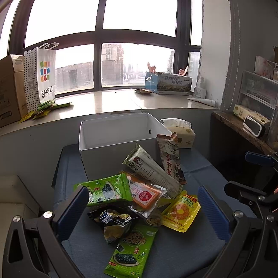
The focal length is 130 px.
> quick check: the black crumpled packet at pixel (112, 220) or the blue table at pixel (200, 171) closer to cam?
black crumpled packet
> How far does the camera sit from the green seaweed packet at pixel (132, 250) in centimeters? A rough figure will do. Number only.
20
> In this picture, how far from the camera is the point at (198, 98) in centimeters? A rough figure will do. Number only.
86
> Check the photo: how much farther is the point at (133, 99) than the point at (72, 164) in centimeters? A rough figure will do. Number only.
31
> If you measured straight from the point at (95, 190) to the black crumpled packet at pixel (112, 220) with a ruler, what would you get in centimeters? A rough figure will do. Number only.
9
> What's the z-distance of the open white box at pixel (114, 137) from the camera in centimeters? A rough figure will do. Number only.
57
> How far into the scene is the point at (93, 159), counting from the camera in centimeters? A rough figure will do. Number only.
35
> I'd like the distance from the camera to the point at (95, 190). Answer in centimeters. A rough figure will do. Number only.
29
